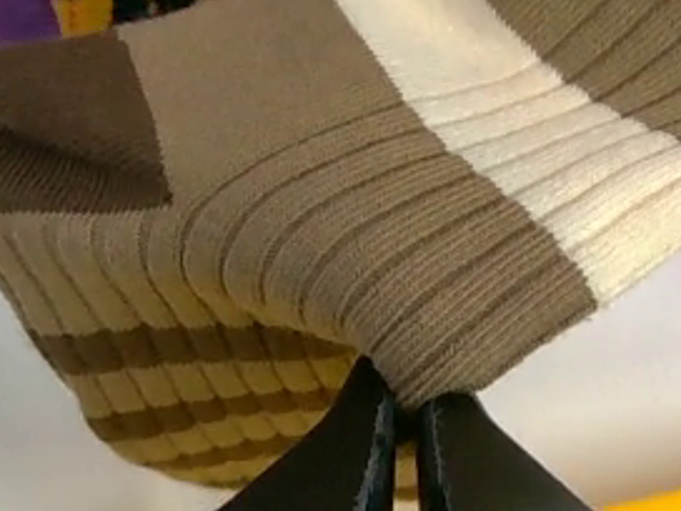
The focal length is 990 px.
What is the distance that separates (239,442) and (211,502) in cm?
14.4

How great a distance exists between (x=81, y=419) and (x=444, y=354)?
202 millimetres

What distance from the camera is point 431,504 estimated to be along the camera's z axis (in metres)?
0.086

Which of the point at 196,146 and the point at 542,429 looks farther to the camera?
the point at 542,429

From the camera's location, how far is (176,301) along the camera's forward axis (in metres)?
0.125

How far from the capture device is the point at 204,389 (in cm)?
14.1

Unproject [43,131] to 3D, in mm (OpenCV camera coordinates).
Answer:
(-35, -15, 121)

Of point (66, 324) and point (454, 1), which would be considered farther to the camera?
point (66, 324)

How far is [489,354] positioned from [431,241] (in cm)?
1.4

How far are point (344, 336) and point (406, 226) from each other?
0.59 inches

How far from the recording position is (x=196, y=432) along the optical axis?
153 millimetres

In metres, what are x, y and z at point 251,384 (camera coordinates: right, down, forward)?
(-0.012, 0.018, 0.139)

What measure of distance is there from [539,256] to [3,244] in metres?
0.067

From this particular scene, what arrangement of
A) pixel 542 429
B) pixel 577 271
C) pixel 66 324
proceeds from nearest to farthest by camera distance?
pixel 577 271 → pixel 66 324 → pixel 542 429

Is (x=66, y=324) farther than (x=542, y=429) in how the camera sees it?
No

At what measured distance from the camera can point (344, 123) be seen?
109 mm

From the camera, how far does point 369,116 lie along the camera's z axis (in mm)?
108

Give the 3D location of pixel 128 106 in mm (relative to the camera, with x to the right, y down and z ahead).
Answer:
(-24, -17, 116)

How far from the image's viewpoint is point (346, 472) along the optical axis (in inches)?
3.71

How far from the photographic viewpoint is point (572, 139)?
0.107 meters

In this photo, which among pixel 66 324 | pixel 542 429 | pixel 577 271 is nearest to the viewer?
pixel 577 271

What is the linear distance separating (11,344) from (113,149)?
18.9 cm

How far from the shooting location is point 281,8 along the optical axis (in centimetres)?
11.1
